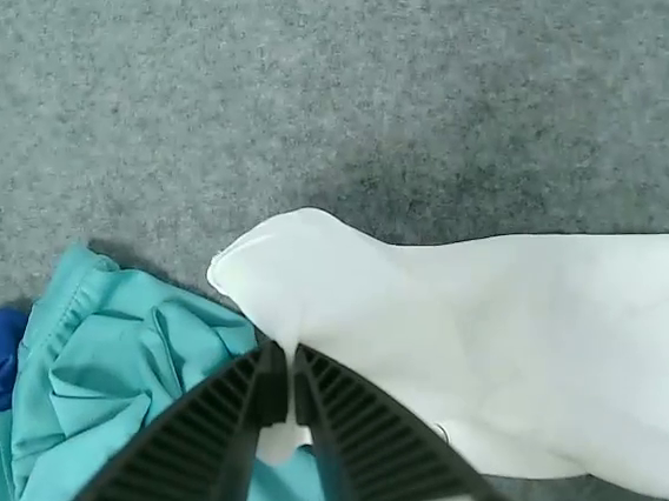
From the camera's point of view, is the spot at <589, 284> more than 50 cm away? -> No
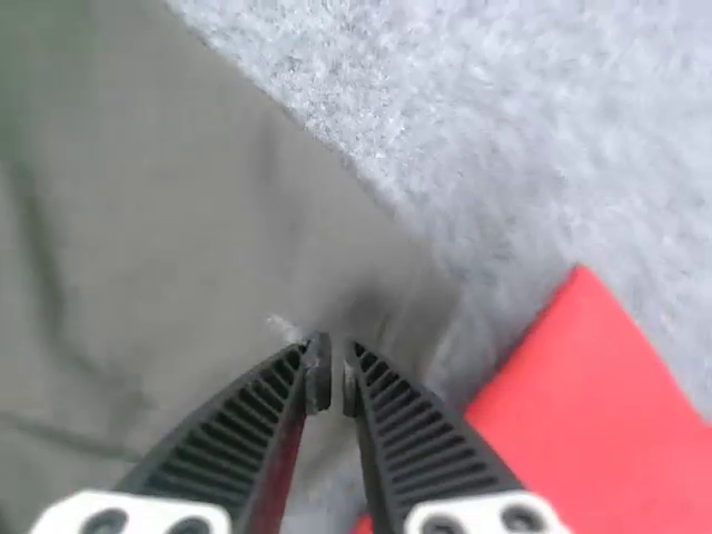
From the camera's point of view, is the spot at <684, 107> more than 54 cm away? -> No
